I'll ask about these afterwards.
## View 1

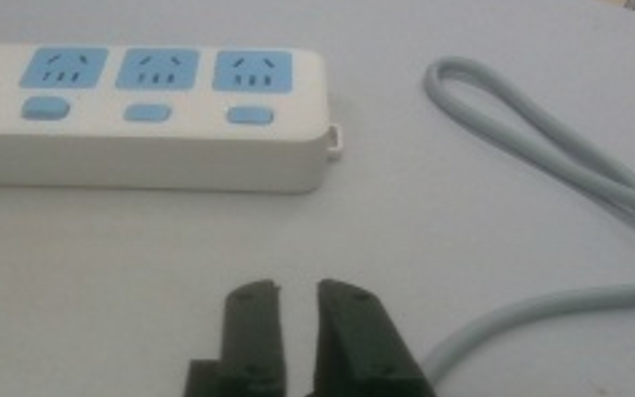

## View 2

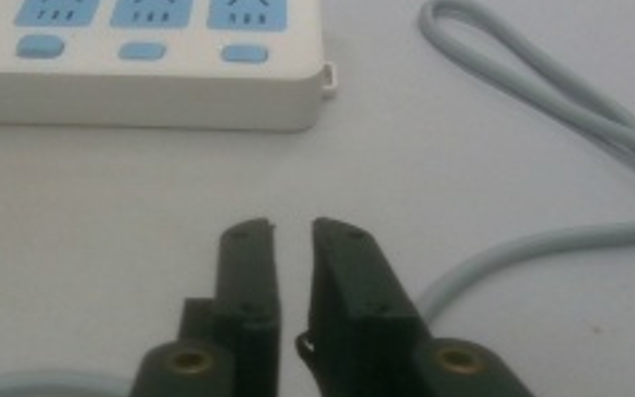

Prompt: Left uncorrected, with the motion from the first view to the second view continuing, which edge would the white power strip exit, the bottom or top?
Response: top

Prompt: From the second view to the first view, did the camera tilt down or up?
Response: up

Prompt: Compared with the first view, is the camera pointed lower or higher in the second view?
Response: lower

